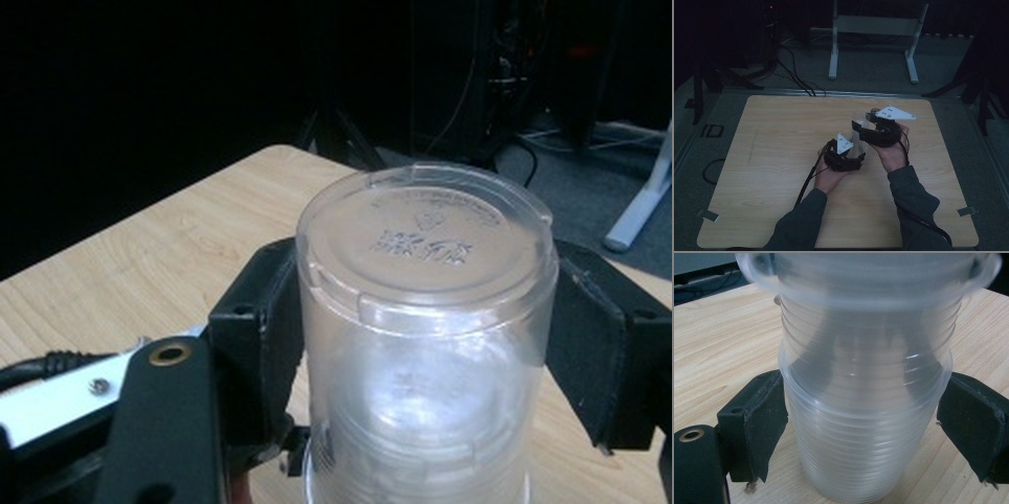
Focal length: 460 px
Input: which one is more distant point (372, 138) or point (564, 425)
Tell me briefly.
Output: It would be point (372, 138).
Input: Of point (650, 122) and point (169, 312), which is a longer way from the camera? Tell me briefly.
Output: The more distant is point (650, 122).
Input: Using depth, how far is point (169, 312) from point (564, 425)? No need to be exact. Tell me briefly.
Output: My estimate is 315 mm.
Input: In this picture, how far from the camera is point (83, 324)? No need to be exact. Tell me briefly.
Output: 398 mm.
Input: I'm trying to tell which is farther from the camera, point (26, 454) or point (251, 107). Tell me briefly.
Output: Point (251, 107) is the more distant one.
Input: From point (26, 454), how far is point (650, 122)? No need to be exact. Tell me briefly.
Output: Somewhere around 2220 mm.
